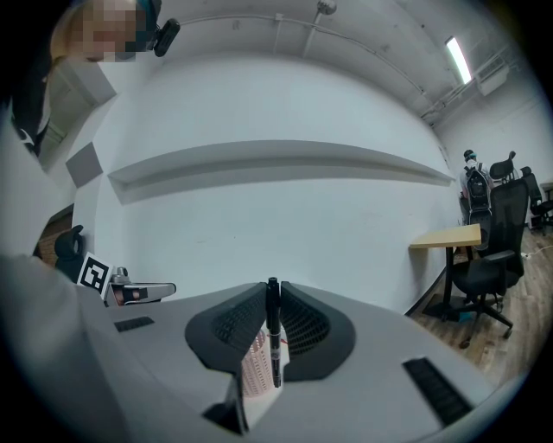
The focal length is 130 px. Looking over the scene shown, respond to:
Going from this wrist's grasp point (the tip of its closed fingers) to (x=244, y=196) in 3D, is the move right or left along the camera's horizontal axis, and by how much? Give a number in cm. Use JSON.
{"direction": "left", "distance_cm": 17.5}

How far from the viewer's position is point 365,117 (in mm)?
859

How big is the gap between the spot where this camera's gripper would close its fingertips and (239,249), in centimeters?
57.7

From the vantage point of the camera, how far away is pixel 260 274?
63.7 centimetres

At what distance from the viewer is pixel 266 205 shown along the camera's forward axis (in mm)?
718

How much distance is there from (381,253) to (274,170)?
96.9 centimetres

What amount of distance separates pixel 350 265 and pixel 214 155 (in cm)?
104.3

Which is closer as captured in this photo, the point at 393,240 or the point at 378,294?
the point at 378,294

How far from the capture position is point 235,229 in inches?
26.04

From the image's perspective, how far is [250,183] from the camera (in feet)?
2.39

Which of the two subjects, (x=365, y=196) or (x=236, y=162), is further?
(x=365, y=196)

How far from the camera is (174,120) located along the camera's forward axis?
0.56 meters

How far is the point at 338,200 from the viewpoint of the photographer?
815 mm

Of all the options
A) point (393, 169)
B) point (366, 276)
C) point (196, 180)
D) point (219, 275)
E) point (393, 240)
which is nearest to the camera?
point (219, 275)

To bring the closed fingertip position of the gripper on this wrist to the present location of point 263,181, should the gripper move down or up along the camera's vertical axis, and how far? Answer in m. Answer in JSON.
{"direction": "up", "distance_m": 0.274}

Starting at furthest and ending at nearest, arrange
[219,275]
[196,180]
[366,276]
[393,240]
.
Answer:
[393,240]
[366,276]
[196,180]
[219,275]

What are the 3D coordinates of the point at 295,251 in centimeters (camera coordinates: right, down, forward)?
(9.9, 17.6, 69.5)

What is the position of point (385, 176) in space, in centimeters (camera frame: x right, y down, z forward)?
(102.3, -40.4, 98.6)

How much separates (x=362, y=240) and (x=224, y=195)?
924 millimetres

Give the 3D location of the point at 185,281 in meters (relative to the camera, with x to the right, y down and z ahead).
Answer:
(-0.480, 0.328, 0.564)

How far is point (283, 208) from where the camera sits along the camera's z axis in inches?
28.83

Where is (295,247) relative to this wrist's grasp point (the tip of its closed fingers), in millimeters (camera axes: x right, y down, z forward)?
(106, 100, 593)

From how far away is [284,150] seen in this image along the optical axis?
716mm

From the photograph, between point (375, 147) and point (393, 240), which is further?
point (393, 240)

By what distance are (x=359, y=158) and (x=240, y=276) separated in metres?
1.18

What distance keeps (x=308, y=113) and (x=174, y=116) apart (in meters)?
0.86

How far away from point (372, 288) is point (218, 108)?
1567mm
